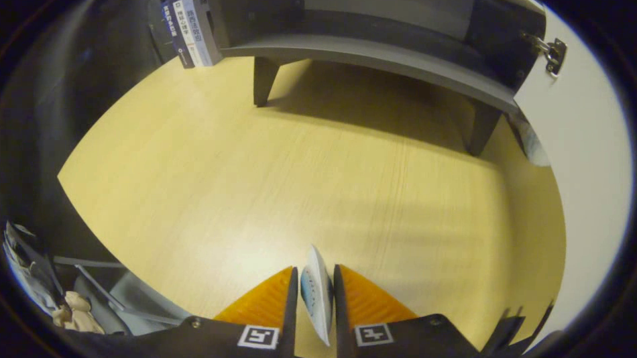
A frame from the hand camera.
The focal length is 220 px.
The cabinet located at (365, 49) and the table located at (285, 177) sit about 20 cm from each other.
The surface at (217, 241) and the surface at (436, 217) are 25 cm apart.
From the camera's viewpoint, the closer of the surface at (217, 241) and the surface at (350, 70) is the surface at (217, 241).
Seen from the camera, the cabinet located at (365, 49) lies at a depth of 21 cm.
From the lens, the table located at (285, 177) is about 26 cm away.
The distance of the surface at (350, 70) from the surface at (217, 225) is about 38 cm.
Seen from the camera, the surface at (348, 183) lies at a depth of 25 cm.
